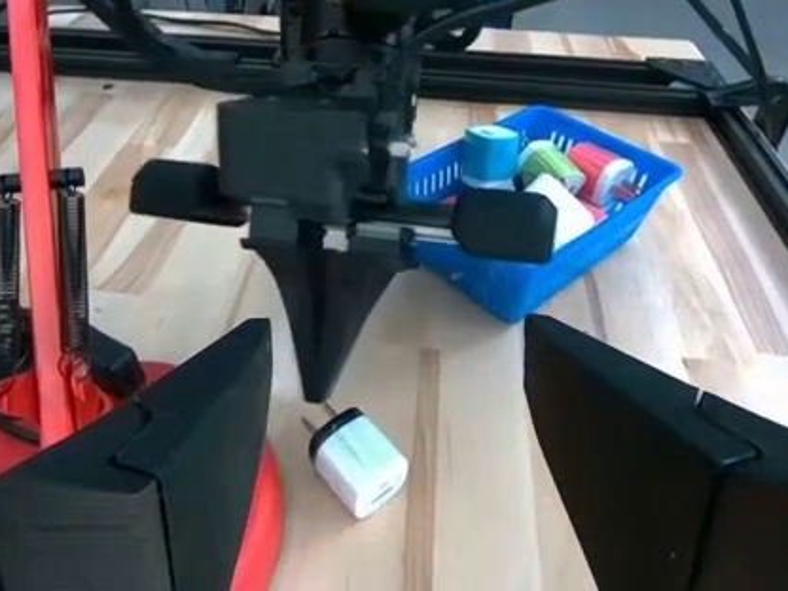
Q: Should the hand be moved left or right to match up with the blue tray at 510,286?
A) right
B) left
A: A)
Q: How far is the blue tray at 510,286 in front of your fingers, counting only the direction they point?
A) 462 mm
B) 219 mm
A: B)
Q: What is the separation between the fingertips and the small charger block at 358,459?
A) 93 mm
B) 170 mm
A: B)
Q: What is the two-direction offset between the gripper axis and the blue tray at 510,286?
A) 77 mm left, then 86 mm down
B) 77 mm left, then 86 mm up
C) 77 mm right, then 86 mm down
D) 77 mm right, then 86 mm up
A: C)
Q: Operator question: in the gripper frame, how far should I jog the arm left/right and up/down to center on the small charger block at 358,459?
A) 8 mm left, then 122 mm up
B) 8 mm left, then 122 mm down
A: B)
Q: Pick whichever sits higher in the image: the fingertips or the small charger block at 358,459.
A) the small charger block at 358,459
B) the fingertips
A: B)
